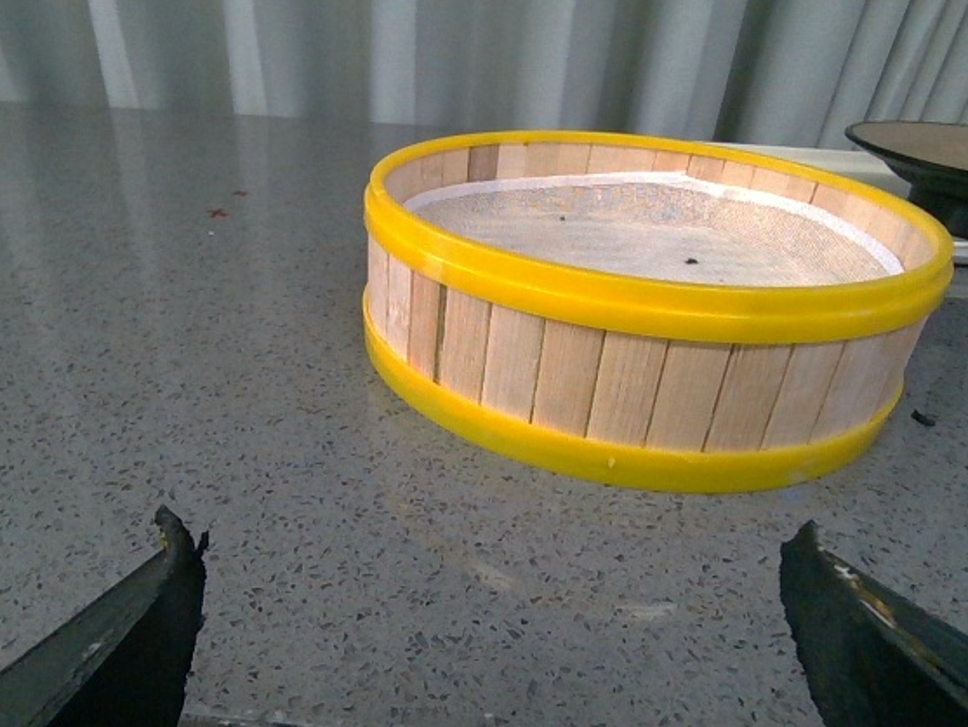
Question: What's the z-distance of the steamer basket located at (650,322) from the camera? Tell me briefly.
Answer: It's roughly 0.189 meters from the lens.

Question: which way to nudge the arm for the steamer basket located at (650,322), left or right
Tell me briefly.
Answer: right

